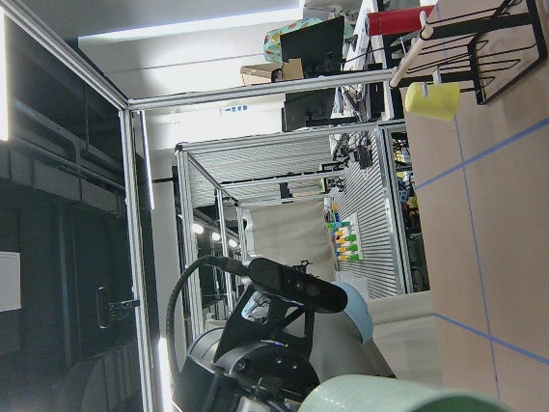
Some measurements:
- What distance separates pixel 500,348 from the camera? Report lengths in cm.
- I'd say 96.5cm.
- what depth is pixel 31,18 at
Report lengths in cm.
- Pixel 31,18 sits about 100.2cm away.
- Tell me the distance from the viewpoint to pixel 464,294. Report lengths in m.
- Its depth is about 1.137m.
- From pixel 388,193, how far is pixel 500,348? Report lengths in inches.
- I get 48.5in.
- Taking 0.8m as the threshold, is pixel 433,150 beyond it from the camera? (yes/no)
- yes
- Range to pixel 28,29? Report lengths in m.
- I'd say 1.017m.
